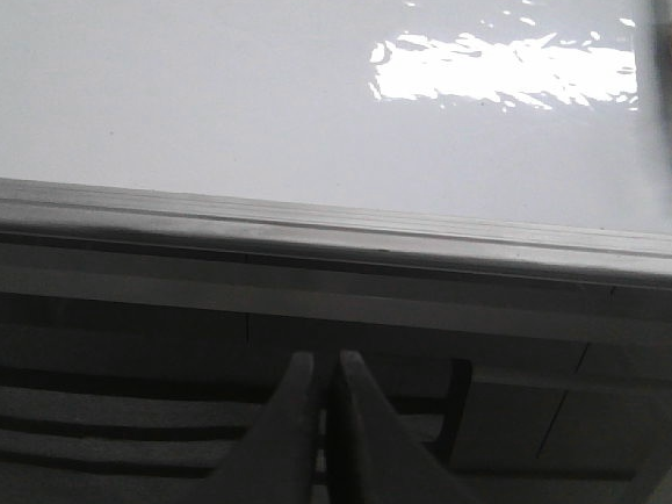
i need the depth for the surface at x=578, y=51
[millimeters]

253

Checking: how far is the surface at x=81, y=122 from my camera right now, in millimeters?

246

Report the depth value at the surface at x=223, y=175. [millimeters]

244

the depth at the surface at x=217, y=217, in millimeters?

238

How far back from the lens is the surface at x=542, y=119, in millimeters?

249

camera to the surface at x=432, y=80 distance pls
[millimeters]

251

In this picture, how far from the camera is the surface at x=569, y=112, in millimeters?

249

